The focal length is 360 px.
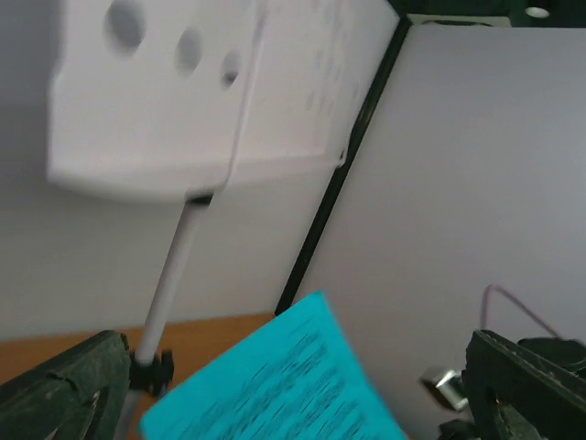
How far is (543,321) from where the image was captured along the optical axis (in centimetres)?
70.1

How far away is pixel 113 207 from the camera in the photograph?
67.4 cm

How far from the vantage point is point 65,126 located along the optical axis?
0.444 feet

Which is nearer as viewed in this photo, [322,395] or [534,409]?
[534,409]

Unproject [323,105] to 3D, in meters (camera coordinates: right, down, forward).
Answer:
(0.039, -0.134, 0.416)

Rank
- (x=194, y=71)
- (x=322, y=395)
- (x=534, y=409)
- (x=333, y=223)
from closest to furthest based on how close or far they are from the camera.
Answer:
1. (x=534, y=409)
2. (x=194, y=71)
3. (x=322, y=395)
4. (x=333, y=223)

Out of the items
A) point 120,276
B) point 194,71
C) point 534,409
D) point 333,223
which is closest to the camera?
point 534,409

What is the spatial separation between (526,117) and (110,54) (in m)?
0.873

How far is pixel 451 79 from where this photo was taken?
2.914ft

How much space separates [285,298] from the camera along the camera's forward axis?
1.143 metres

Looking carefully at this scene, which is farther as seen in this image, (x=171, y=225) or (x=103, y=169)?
(x=171, y=225)

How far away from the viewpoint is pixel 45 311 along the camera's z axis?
663 millimetres

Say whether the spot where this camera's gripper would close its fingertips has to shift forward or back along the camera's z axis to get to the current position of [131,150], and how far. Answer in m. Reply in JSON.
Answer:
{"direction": "forward", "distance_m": 0.071}

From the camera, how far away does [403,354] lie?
0.885 m

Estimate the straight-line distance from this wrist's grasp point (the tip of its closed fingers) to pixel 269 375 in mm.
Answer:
226

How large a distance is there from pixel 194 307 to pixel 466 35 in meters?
0.962

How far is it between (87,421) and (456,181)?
906mm

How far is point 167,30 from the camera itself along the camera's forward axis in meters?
0.167

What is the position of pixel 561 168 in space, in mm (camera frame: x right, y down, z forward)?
(551, -107, 718)

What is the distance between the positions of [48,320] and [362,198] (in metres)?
0.799

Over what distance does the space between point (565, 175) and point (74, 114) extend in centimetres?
86.0

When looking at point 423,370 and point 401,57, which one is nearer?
point 423,370

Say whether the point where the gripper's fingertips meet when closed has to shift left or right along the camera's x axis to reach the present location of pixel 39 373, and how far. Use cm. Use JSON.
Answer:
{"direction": "left", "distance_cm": 4.9}

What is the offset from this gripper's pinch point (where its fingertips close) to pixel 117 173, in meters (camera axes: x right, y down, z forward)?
(-0.078, -0.056, 0.063)

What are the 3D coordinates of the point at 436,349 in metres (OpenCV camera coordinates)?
(0.343, 0.301, 0.834)

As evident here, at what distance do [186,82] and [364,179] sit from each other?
88.6 centimetres

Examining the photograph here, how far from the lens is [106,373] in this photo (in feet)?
0.277
